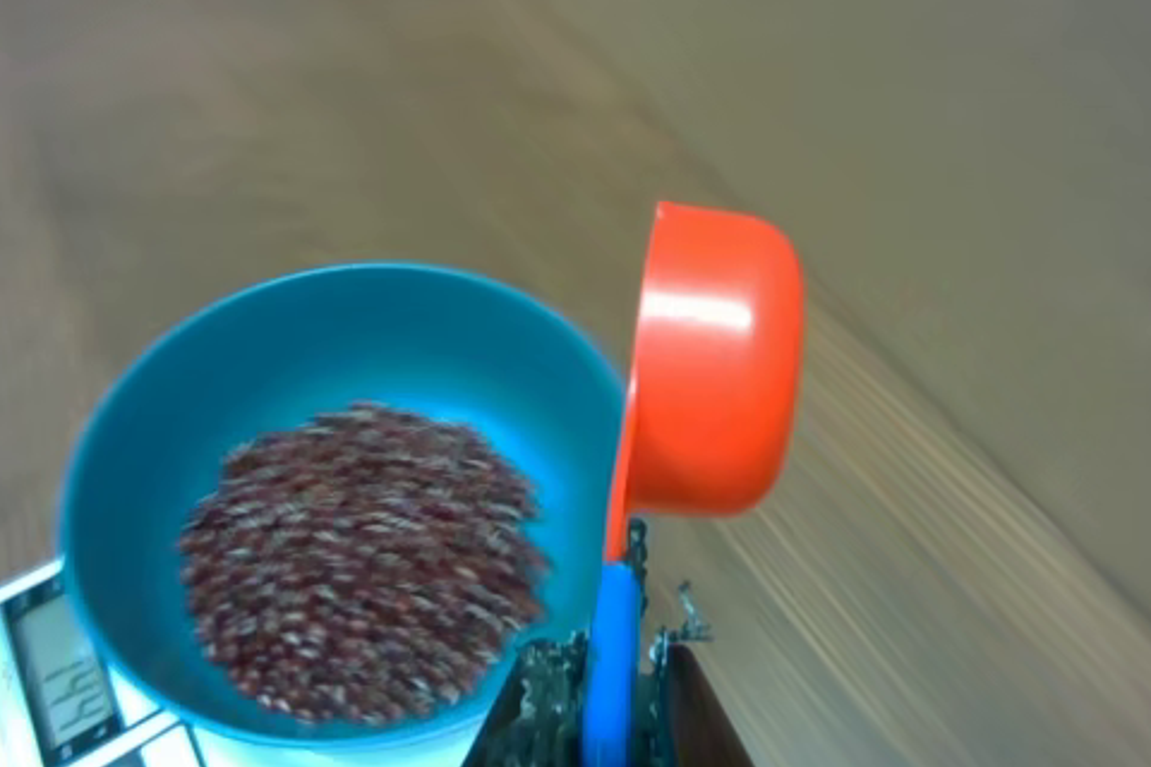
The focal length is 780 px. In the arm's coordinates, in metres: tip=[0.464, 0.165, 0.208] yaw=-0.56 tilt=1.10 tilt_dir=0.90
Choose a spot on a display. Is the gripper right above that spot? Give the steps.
Display: at (68, 679)
Spot straight below the gripper: (632, 685)
Gap right in the picture ~ -0.153 m
Gap up in the picture ~ 0.053 m
Picture right, in the arm's axes = (cos(yaw), sin(yaw)) = (cos(-0.56), sin(-0.56)) = (0.847, -0.531)
Picture up, in the arm's axes = (-sin(yaw), cos(yaw)) = (0.531, 0.847)
Move = gap right * picture right + gap up * picture up = -0.153 * (0.847, -0.531) + 0.053 * (0.531, 0.847) = (-0.101, 0.126) m
New position = tip + move = (0.464, 0.165) + (-0.101, 0.126) = (0.363, 0.291) m
Length of the move = sqrt((-0.101)**2 + 0.126**2) = 0.161 m
Lined up (within 0.02 m)? 0.161 >= 0.02, so no
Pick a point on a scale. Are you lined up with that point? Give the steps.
Scale: at (82, 761)
Spot straight below the gripper: (632, 685)
Gap right in the picture ~ -0.137 m
Gap up in the picture ~ 0.028 m (measured in the arm's xy plane; from this camera angle, the point appears below the landing spot)
Picture right, in the arm's axes = (cos(yaw), sin(yaw)) = (cos(-0.56), sin(-0.56)) = (0.847, -0.531)
Picture up, in the arm's axes = (-sin(yaw), cos(yaw)) = (0.531, 0.847)
Move = gap right * picture right + gap up * picture up = -0.137 * (0.847, -0.531) + 0.028 * (0.531, 0.847) = (-0.101, 0.096) m
New position = tip + move = (0.464, 0.165) + (-0.101, 0.096) = (0.363, 0.261) m
Length of the move = sqrt((-0.101)**2 + 0.096**2) = 0.139 m
Lined up (within 0.02 m)? 0.139 >= 0.02, so no
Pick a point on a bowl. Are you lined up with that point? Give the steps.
Bowl: at (418, 339)
Spot straight below the gripper: (632, 685)
Gap right in the picture ~ -0.056 m
Gap up in the picture ~ 0.172 m
Picture right, in the arm's axes = (cos(yaw), sin(yaw)) = (cos(-0.56), sin(-0.56)) = (0.847, -0.531)
Picture up, in the arm's axes = (-sin(yaw), cos(yaw)) = (0.531, 0.847)
Move = gap right * picture right + gap up * picture up = -0.056 * (0.847, -0.531) + 0.172 * (0.531, 0.847) = (0.044, 0.175) m
New position = tip + move = (0.464, 0.165) + (0.044, 0.175) = (0.508, 0.340) m
Length of the move = sqrt(0.044**2 + 0.175**2) = 0.180 m
Lined up (within 0.02 m)? 0.180 >= 0.02, so no
